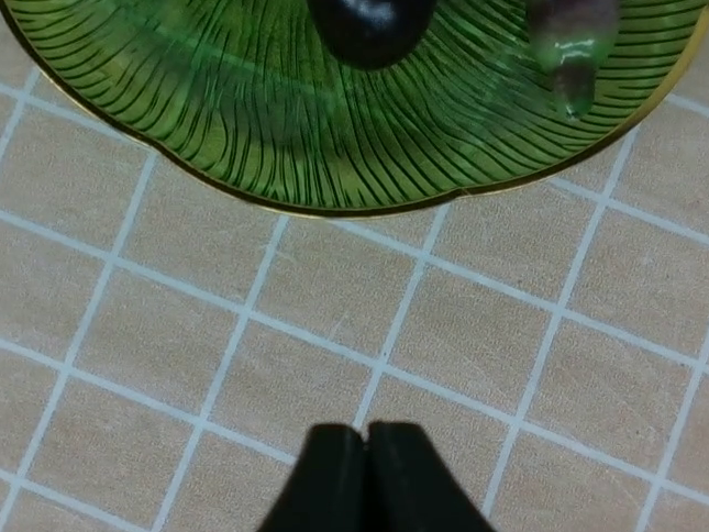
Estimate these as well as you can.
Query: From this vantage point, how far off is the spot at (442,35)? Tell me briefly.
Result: Somewhere near 340 mm.
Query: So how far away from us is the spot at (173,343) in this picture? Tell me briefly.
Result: Roughly 334 mm.
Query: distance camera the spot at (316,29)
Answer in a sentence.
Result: The depth is 338 mm.
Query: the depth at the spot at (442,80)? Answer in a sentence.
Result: The spot at (442,80) sits about 337 mm away.
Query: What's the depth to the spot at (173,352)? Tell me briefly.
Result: Approximately 334 mm.
